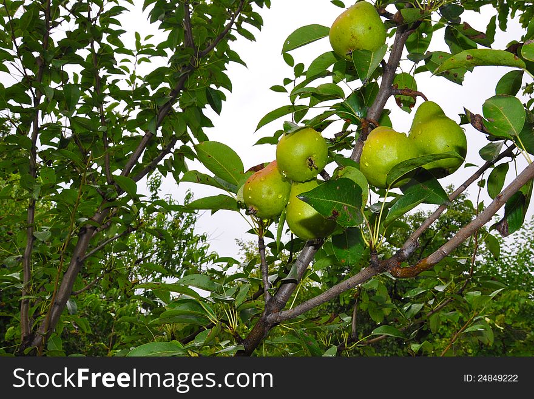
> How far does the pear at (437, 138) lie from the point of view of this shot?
74.1 centimeters
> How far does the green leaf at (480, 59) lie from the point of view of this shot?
69.5 centimeters
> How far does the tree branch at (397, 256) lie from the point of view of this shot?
72.3 centimeters
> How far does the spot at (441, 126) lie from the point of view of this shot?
74.4 centimeters
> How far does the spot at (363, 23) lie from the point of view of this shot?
78.2 centimeters
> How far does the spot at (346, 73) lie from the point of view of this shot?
90.0 centimeters
